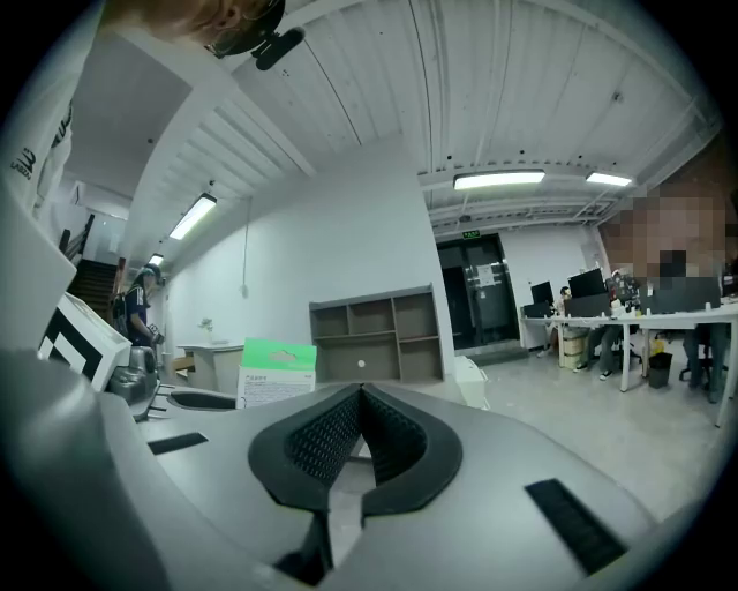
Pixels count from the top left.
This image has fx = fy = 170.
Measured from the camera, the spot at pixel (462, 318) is 3.31 meters away.
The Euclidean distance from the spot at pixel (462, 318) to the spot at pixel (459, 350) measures 0.66 meters.
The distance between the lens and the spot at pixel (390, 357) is 1.14 meters.
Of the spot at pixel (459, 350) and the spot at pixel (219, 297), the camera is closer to the spot at pixel (219, 297).
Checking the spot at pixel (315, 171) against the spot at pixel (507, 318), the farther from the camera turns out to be the spot at pixel (507, 318).
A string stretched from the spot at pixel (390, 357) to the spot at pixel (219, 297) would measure 2.14 meters.
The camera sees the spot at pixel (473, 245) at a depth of 3.34 meters.
